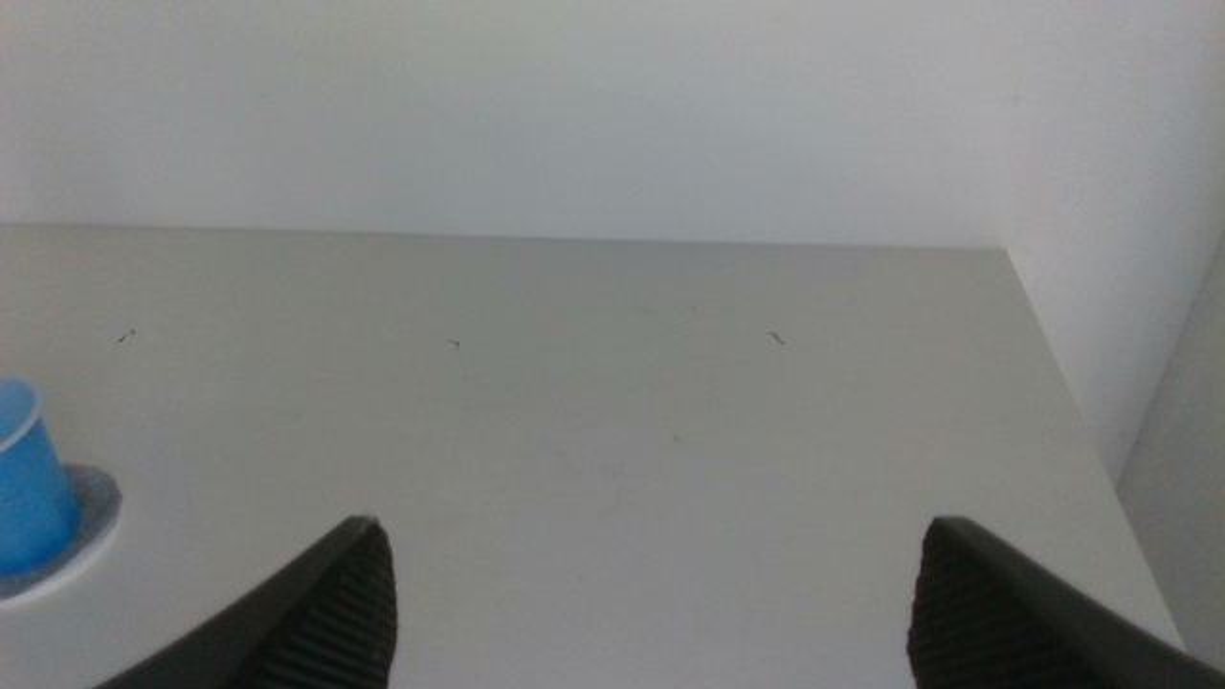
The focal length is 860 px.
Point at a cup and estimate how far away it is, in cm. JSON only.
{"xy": [41, 515], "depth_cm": 41.4}
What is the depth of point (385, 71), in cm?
60.9
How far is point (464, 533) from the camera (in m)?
0.45
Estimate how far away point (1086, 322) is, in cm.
67.8
